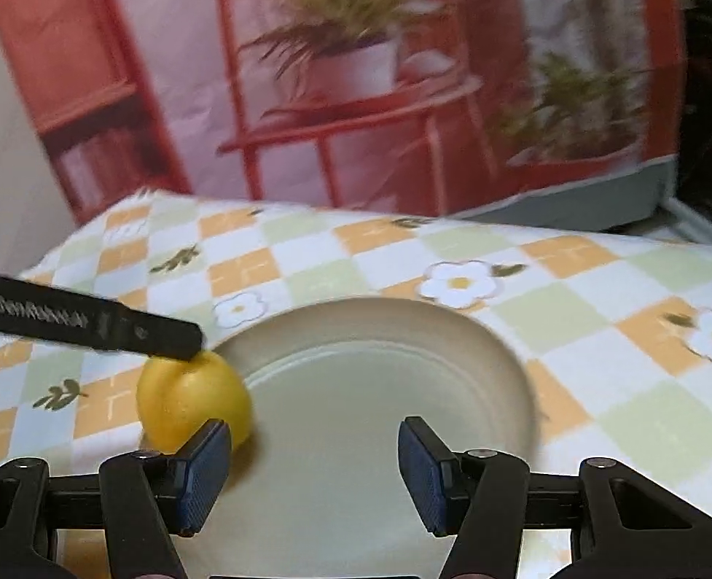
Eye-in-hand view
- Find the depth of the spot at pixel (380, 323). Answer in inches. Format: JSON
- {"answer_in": 12.2}
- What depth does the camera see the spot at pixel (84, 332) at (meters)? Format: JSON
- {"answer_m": 0.169}
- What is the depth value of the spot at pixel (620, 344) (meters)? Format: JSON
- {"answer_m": 0.281}
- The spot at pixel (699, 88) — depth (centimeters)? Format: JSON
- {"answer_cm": 97.7}
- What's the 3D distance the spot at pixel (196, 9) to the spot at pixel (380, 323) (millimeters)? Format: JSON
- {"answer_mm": 648}
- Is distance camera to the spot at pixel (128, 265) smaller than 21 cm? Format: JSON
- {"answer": false}
